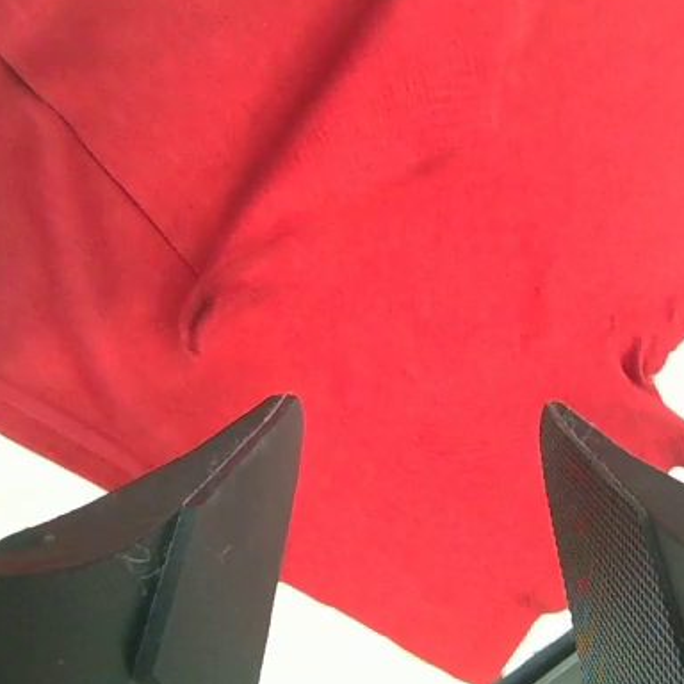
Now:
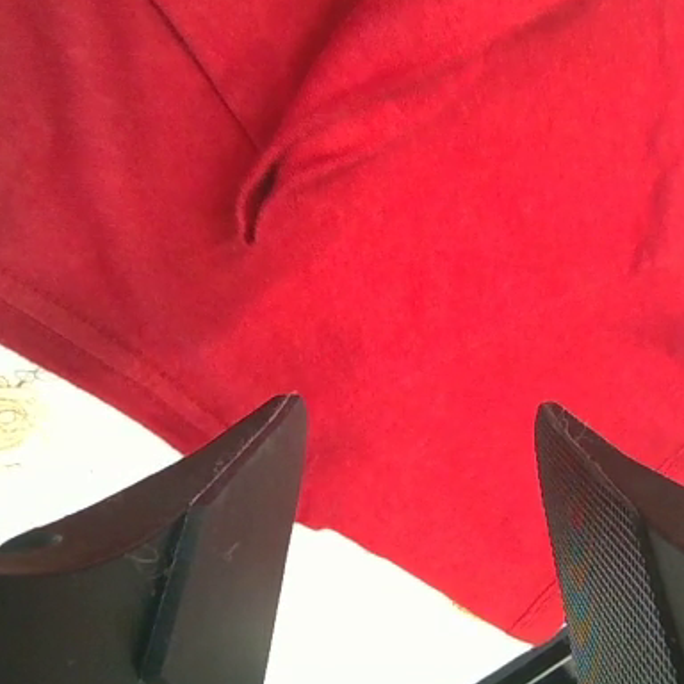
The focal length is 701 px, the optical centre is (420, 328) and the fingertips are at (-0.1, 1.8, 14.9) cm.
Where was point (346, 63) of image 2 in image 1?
[262, 210]
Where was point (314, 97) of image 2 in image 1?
[239, 236]
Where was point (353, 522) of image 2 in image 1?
[303, 576]
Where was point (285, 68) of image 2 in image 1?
[217, 217]
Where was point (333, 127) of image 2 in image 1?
[257, 258]
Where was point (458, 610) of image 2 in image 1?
[405, 654]
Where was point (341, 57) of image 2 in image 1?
[258, 206]
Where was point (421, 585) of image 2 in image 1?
[368, 631]
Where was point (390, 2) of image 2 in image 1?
[294, 166]
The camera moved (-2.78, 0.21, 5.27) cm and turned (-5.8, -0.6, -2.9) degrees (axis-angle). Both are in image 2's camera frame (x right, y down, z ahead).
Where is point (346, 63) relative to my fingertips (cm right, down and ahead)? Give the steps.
In image 1: (262, 210)
Lens distortion: small
With the camera's turn undone = (262, 210) rotated by (5.8, 0.6, 2.9) degrees = (274, 128)
Disparity in x = 274 - 346 = -72 px
Pixels from centre = 274 - 420 = -146 px
Depth = (focal length * move right - pixels from centre * move ahead) / disparity = (701 * (-2.78) - (-146) * 5.27) / (-72) = (-1948.78 - (-769.42)) / (-72) = -1179.36 / (-72) = 16.4 cm
Right of the camera = (x - centre x) * depth / focal length = (346 - 420) * 16.4 / 701 = -1.7 cm
Down from the camera = (y - centre y) * depth / focal length = (63 - 328) * 16.4 / 701 = -6.2 cm
From the fingertips = (right, down, depth) - fingertips = (-1.7, -6.2, 16.4) - (-0.1, 1.8, 14.9) = (-1.6, -8.0, 1.5) cm
Would closing now pinch that exact spot? no
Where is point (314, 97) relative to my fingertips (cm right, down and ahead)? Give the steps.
In image 1: (239, 236)
Lens distortion: small
With the camera's turn undone = (239, 236) rotated by (5.8, 0.6, 2.9) degrees = (250, 154)
Disparity in x = 250 - 314 = -64 px
Pixels from centre = 250 - 420 = -170 px
Depth = (focal length * move right - pixels from centre * move ahead) / disparity = (701 * (-2.78) - (-170) * 5.27) / (-64) = (-1948.78 - (-895.9)) / (-64) = -1052.88 / (-64) = 16.5 cm
Right of the camera = (x - centre x) * depth / focal length = (314 - 420) * 16.5 / 701 = -2.5 cm
Down from the camera = (y - centre y) * depth / focal length = (97 - 328) * 16.5 / 701 = -5.4 cm
From the fingertips = (right, down, depth) - fingertips = (-2.5, -5.4, 16.5) - (-0.1, 1.8, 14.9) = (-2.4, -7.2, 1.6) cm
Would closing now pinch that exact spot? no
